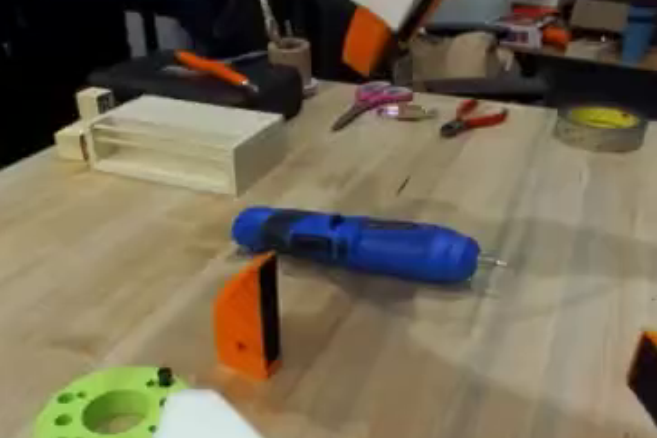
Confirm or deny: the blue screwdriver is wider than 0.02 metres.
yes
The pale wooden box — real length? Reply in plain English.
I make the pale wooden box about 0.212 metres.
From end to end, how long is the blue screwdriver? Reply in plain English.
Looks like 0.231 metres.
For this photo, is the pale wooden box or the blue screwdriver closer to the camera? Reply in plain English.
The blue screwdriver is nearer.
